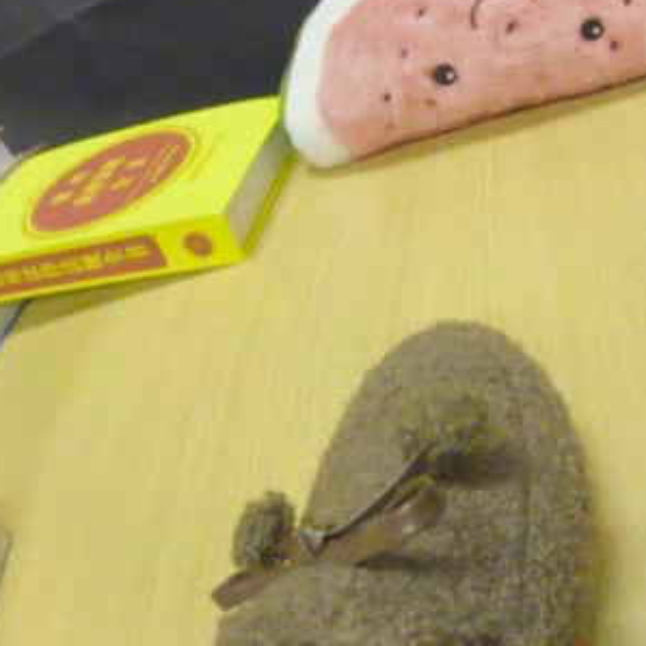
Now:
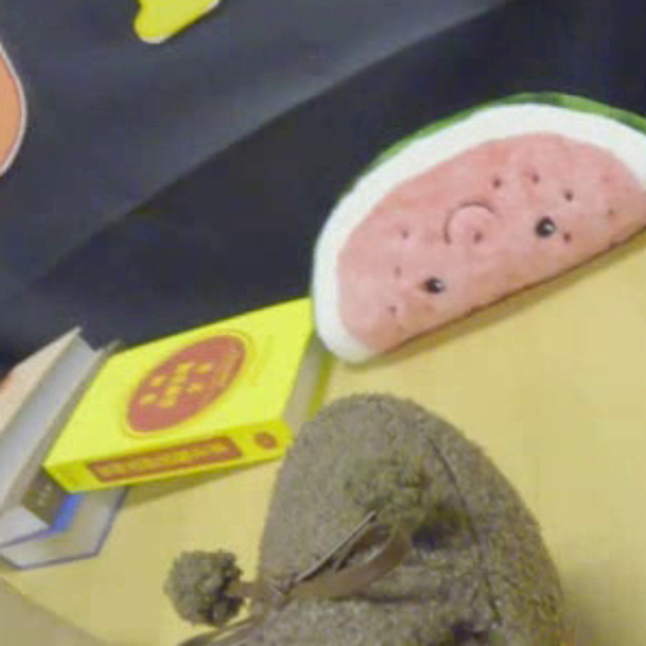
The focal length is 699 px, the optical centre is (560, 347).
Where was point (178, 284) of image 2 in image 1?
[124, 85]
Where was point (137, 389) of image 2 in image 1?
[51, 188]
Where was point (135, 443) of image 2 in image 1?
[35, 245]
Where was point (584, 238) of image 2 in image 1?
[633, 52]
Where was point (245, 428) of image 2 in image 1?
[173, 227]
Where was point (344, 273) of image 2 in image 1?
[334, 51]
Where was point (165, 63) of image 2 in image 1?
out of view
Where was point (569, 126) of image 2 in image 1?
out of view
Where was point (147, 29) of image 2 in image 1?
out of view
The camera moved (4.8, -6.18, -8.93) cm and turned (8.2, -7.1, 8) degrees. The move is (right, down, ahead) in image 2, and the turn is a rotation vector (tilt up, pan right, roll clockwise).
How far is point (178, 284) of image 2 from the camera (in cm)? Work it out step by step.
Match in image 1: (124, 85)
Lens distortion: too large to triangulate
Depth ≈ 79.1 cm
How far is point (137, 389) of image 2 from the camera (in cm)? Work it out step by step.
Match in image 1: (51, 188)
Lens distortion: too large to triangulate
Depth ≈ 53.2 cm
